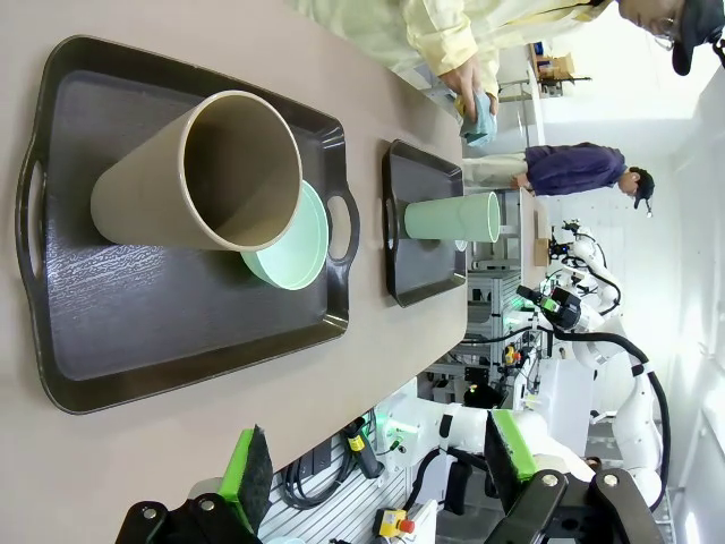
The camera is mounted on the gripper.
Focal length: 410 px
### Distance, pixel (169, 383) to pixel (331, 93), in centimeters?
Approx. 43.5 centimeters.

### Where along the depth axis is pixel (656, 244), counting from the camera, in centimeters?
Approx. 377.1 centimeters.

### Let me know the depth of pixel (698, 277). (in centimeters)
Approx. 330.7 centimeters.

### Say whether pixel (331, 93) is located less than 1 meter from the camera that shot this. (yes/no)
Yes.

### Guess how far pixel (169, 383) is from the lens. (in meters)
Approx. 0.314 meters.

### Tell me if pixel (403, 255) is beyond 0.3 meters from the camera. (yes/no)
Yes.

